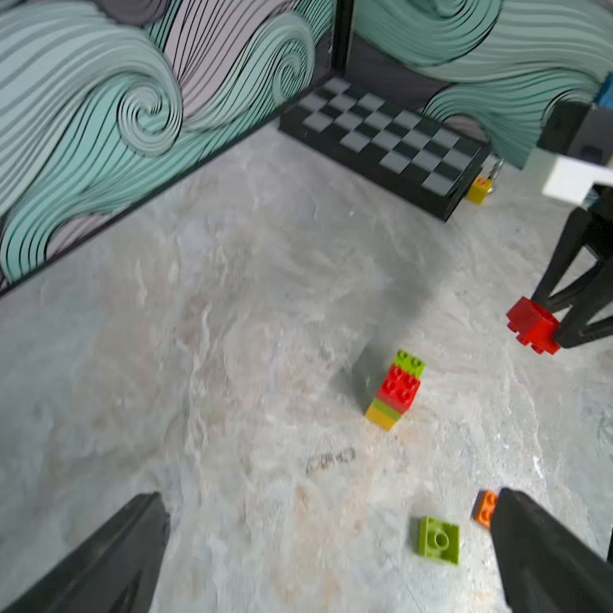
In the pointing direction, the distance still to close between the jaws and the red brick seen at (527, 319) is 7 in.
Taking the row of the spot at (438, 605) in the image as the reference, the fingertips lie above it.
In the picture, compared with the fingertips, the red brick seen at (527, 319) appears higher.
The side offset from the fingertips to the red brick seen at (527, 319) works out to 6 in to the right.
